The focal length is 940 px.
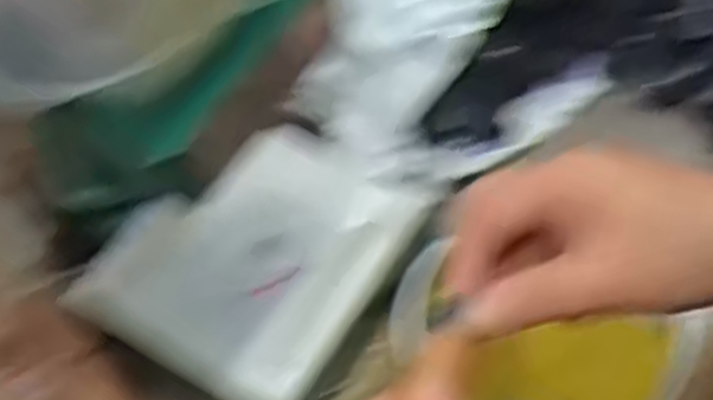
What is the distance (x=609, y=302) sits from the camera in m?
0.33

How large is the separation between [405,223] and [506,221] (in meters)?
0.11

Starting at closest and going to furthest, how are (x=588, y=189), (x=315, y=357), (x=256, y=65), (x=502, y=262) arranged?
(x=256, y=65), (x=588, y=189), (x=502, y=262), (x=315, y=357)

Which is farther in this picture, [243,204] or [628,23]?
[628,23]

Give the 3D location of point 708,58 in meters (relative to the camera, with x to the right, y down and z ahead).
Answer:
(0.185, -0.075, 0.488)

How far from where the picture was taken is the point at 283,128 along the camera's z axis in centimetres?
47.8

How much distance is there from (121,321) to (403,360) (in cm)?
13.3

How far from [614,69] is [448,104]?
0.329 ft

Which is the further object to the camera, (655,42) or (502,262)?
(655,42)

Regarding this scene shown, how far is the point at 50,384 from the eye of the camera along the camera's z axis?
1.428 feet

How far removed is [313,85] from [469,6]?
10.6 cm

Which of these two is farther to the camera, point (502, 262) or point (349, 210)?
point (349, 210)

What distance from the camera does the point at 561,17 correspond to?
519 millimetres

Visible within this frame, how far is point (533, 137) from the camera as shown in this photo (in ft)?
1.63

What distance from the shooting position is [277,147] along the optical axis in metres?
0.47

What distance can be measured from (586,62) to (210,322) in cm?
25.3

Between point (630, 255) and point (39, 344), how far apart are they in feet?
0.88

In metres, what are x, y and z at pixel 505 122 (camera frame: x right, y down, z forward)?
(0.078, -0.041, 0.493)

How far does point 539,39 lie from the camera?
533 mm

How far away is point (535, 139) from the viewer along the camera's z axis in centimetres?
49.6

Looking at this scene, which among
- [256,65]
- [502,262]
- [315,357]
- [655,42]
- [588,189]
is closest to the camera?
[256,65]

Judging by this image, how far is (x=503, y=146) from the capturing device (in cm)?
49.5

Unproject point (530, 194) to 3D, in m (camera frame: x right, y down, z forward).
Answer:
(0.062, -0.002, 0.334)
